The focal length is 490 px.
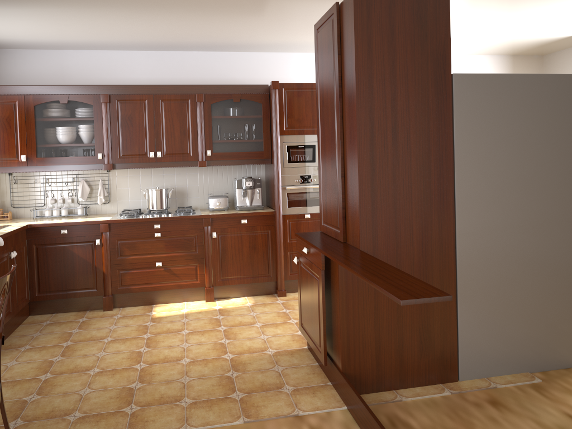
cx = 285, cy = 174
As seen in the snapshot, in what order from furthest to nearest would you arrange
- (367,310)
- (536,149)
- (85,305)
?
(85,305)
(536,149)
(367,310)

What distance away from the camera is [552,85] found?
2.89 m

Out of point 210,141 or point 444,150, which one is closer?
point 444,150

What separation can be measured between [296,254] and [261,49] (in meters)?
2.13

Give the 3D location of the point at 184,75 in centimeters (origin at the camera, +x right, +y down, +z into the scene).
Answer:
(-105, -102, 509)

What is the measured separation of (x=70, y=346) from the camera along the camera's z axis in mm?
3570

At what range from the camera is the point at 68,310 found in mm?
4388

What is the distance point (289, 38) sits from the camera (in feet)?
15.4

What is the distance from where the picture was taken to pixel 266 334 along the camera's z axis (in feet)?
12.1

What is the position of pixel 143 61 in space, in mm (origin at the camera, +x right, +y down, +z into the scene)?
(-1440, -1153, 5003)

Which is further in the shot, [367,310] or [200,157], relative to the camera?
[200,157]

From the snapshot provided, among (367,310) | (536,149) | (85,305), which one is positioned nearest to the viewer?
(367,310)

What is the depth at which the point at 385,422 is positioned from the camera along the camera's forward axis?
2.43 metres

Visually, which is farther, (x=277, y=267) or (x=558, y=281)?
(x=277, y=267)

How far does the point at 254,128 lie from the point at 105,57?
5.47 ft

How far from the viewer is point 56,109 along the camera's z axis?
4419mm

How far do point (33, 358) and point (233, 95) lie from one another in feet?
8.90

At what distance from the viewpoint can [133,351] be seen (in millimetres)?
3427

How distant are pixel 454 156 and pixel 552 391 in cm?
138

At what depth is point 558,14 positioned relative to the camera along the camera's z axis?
4145 mm

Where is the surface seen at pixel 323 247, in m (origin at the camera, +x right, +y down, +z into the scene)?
(0.21, 0.41, 2.78)

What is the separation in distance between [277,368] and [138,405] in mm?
851

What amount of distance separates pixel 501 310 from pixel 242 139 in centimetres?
277
